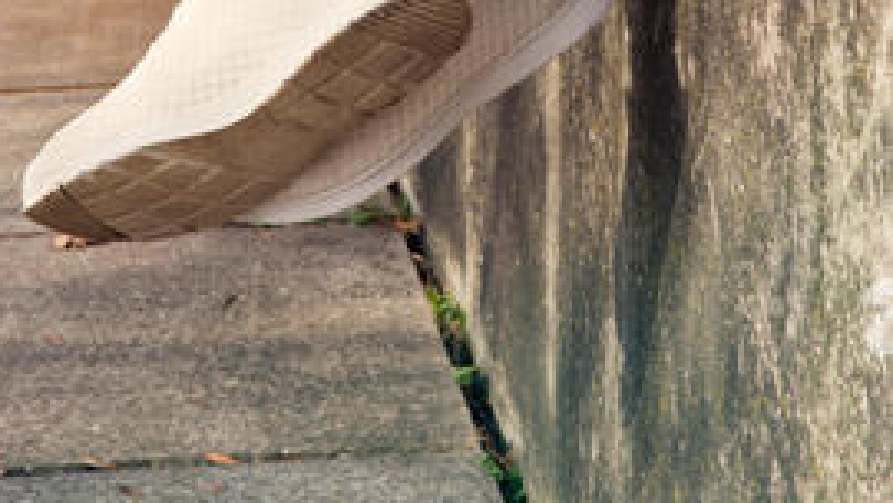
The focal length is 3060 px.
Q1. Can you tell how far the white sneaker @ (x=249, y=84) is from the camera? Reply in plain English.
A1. The camera sees the white sneaker @ (x=249, y=84) at a depth of 160.1 centimetres.

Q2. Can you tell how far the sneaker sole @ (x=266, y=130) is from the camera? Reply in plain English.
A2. The camera sees the sneaker sole @ (x=266, y=130) at a depth of 161.4 centimetres.

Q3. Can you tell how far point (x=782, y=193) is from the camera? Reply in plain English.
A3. The camera sees point (x=782, y=193) at a depth of 150.6 centimetres.

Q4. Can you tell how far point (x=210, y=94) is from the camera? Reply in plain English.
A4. The camera sees point (x=210, y=94) at a depth of 160.8 centimetres.

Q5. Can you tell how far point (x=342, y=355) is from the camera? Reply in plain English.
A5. The camera sees point (x=342, y=355) at a depth of 232.3 centimetres.

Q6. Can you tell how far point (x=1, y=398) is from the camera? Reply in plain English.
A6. The camera sees point (x=1, y=398) at a depth of 224.6 centimetres.

